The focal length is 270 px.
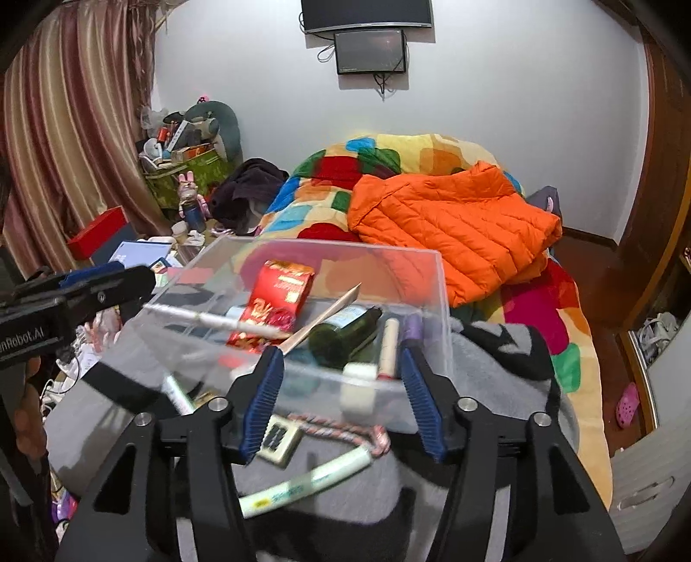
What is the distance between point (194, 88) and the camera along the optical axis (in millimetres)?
1341

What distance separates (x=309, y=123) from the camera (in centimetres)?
149.0

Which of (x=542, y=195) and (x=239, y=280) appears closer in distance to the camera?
(x=239, y=280)

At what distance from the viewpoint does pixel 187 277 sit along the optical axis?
0.25 m

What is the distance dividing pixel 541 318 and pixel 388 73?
1516 millimetres

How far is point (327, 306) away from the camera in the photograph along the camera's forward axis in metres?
0.30

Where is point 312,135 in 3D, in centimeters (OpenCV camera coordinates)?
(-17.6, -99.5, 154.1)

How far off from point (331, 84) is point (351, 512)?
1.81 metres

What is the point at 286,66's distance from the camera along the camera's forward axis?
1231mm

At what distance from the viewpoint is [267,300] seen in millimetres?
271

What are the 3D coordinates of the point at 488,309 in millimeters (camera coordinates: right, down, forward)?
(288, 43, 458)

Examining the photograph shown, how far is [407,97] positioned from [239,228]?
4.036 feet

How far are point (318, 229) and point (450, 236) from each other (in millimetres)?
288

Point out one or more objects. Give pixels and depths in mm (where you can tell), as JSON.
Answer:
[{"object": "braided cord", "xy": [341, 428]}, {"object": "green bottle", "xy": [341, 335], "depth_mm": 213}, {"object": "white-green marker", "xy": [303, 480], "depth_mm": 147}]

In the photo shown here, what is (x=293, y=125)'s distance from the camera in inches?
59.41

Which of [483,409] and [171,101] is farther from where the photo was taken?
[171,101]

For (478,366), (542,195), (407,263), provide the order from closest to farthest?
(478,366)
(407,263)
(542,195)

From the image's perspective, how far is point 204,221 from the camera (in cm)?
108.1
